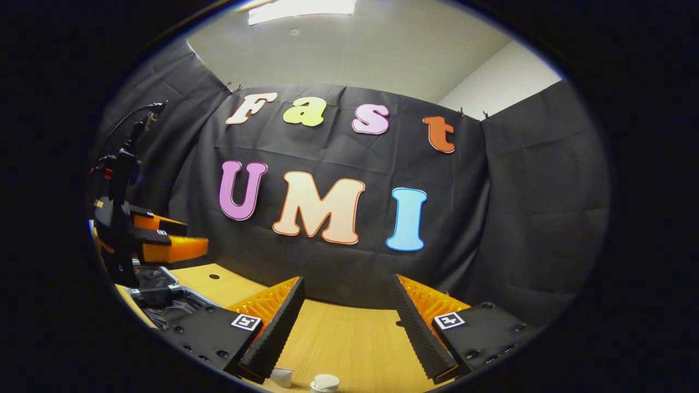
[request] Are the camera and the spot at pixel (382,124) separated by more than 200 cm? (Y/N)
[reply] N
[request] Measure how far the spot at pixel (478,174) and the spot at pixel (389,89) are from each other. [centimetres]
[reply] 219.1
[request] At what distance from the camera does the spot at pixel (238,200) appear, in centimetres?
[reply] 73.3
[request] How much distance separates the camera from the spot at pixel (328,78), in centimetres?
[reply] 205.0
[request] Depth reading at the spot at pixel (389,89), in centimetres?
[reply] 209.9
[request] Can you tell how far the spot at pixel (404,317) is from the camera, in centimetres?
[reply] 9.4
